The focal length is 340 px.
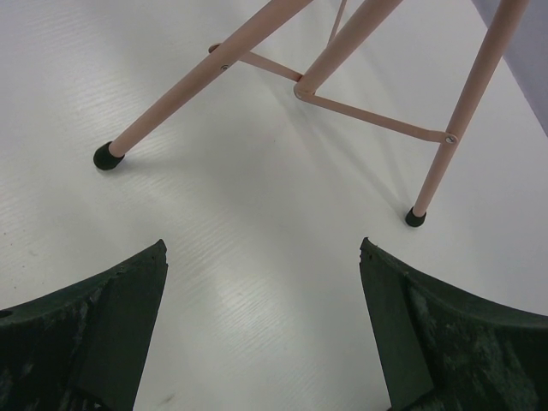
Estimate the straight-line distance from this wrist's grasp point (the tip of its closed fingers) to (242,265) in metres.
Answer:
0.185

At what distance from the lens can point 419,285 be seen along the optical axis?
0.309ft

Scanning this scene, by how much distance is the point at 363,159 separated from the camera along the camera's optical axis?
39.1 centimetres

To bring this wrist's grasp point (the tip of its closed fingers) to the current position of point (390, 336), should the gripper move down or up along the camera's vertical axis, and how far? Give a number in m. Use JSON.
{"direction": "down", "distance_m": 0.023}

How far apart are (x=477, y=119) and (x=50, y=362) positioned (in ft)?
1.758

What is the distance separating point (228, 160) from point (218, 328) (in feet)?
0.531

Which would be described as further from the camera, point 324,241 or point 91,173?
point 324,241

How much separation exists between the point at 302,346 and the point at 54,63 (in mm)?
353

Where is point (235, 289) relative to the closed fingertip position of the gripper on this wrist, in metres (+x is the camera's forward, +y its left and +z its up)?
(0.173, 0.033, -0.059)

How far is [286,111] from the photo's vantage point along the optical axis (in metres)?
0.368

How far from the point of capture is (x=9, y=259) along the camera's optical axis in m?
0.267

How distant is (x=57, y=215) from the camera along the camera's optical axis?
283mm

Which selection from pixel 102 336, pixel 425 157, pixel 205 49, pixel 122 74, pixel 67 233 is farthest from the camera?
pixel 425 157

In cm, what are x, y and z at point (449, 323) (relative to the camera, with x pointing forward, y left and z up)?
(7.3, -3.8, -2.5)

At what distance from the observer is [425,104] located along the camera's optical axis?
0.437 meters

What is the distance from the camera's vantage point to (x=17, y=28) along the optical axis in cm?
29.4

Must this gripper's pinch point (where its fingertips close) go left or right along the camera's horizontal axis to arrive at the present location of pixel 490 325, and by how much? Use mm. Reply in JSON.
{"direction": "right", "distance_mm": 45}

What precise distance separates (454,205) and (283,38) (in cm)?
29.3

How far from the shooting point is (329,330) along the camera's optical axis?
1.139 ft

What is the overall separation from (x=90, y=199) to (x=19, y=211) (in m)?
0.054

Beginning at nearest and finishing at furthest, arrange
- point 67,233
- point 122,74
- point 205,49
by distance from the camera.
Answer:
point 67,233 → point 122,74 → point 205,49

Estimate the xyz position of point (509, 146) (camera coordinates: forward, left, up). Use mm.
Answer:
(478, -336, 87)

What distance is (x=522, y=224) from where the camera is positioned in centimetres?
46.1

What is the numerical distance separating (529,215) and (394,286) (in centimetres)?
48.4

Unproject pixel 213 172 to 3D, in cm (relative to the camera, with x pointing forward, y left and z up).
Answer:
(33.2, 6.2, 3.4)

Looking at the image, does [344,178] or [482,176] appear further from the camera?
[482,176]

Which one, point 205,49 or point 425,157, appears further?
point 425,157
